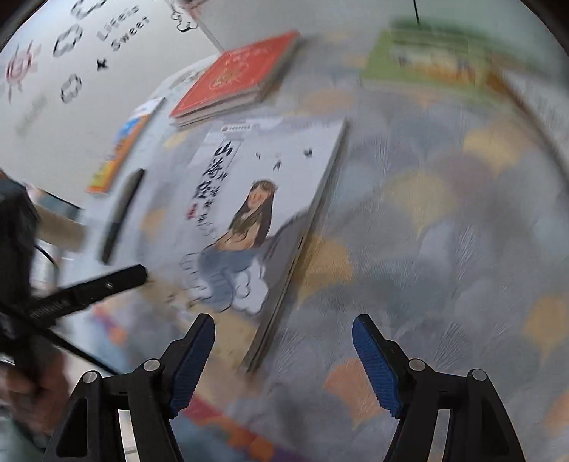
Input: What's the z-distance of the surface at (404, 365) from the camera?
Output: Roughly 6.6cm from the viewpoint.
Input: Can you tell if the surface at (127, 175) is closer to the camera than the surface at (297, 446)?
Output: No
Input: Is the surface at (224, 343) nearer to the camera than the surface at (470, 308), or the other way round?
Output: The surface at (470, 308) is the nearer one.
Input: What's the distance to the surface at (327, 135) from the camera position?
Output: Around 18.9cm.
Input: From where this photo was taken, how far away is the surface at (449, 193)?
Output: Approximately 13.1cm.
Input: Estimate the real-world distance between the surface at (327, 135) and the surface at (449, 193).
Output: Around 11.1cm.
